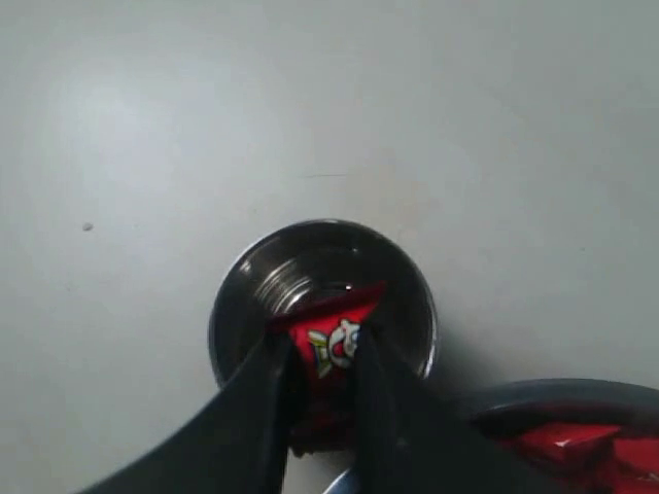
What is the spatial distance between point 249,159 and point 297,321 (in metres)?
0.146

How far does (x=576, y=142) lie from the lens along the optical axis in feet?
0.789

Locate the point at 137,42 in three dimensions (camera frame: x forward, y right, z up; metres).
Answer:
(0.276, -0.103, 0.099)

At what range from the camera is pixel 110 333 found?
22.8 centimetres

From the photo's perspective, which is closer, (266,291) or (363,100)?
(266,291)

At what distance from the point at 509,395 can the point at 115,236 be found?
18.4 cm

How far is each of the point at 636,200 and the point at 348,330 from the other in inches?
7.06

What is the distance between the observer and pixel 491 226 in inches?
9.10

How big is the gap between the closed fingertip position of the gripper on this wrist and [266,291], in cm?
5.3

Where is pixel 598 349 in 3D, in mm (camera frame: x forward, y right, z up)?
(212, 112, -51)

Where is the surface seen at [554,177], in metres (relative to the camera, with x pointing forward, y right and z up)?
(0.236, 0.105, 0.022)

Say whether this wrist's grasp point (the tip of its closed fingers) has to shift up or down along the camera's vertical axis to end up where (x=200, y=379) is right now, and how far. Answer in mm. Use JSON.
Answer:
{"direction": "down", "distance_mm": 34}

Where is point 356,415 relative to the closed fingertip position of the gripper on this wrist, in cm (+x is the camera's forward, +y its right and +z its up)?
(-1.4, 0.7, -0.8)

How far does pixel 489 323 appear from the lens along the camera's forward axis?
21.8 cm

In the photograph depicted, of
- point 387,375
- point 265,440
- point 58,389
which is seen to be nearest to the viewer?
point 265,440

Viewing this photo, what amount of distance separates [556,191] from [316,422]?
16.9 cm

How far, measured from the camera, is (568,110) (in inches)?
9.68

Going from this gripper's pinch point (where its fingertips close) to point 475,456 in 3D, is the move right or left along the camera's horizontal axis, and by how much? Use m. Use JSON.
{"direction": "right", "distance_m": 0.020}

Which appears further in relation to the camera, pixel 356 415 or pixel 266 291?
pixel 266 291

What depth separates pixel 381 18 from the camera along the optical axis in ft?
0.885

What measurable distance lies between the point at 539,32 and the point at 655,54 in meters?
0.056

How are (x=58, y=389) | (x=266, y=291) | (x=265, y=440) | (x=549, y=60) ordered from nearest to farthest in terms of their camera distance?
(x=265, y=440), (x=266, y=291), (x=58, y=389), (x=549, y=60)

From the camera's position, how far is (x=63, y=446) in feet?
0.706

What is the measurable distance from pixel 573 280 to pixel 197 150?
7.26 inches

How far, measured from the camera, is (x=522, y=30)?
0.261 metres

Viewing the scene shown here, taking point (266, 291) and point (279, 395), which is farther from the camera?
point (266, 291)

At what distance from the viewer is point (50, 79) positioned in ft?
0.894
